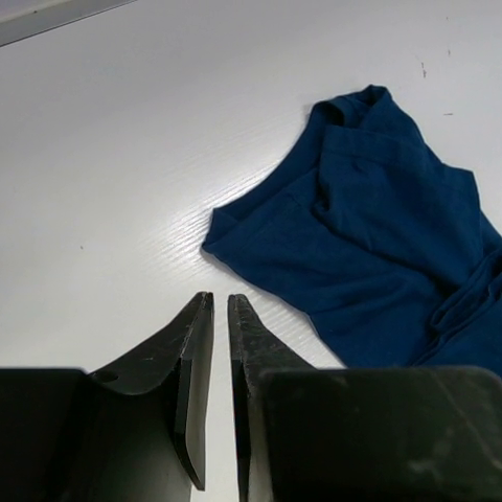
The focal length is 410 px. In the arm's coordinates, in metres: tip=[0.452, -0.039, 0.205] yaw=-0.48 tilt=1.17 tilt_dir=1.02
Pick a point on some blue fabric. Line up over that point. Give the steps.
Blue fabric: at (370, 234)
Going straight down, the gripper lands at: (192, 340)
Gap right in the image: about 0.156 m
Gap up in the image: about 0.092 m
Image right, in the arm's axes = (cos(yaw), sin(yaw)) = (cos(-0.48), sin(-0.48)) = (0.887, -0.462)
Image up, in the arm's axes = (-sin(yaw), cos(yaw)) = (0.462, 0.887)
Move = gap right * image right + gap up * image up = 0.156 * (0.887, -0.462) + 0.092 * (0.462, 0.887) = (0.181, 0.010) m
Target = tip + move = (0.452, -0.039) + (0.181, 0.010) = (0.633, -0.029) m
Distance to move = sqrt(0.181^2 + 0.010^2) = 0.181 m
Lined up before moving (within 0.02 m)? 0.181 >= 0.02, so no
